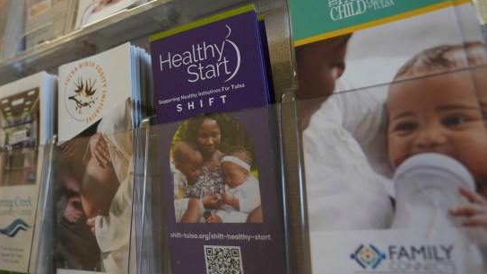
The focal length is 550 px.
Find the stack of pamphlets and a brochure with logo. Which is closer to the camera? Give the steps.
Stack of pamphlets: pixel (4, 4), depth ≈ 74.7 cm
Brochure with logo: pixel (19, 169), depth ≈ 57.3 cm
Comparison: 57.3 < 74.7
Answer: brochure with logo
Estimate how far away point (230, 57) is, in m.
0.446
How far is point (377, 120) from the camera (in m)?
0.365
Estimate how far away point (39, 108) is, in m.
0.574
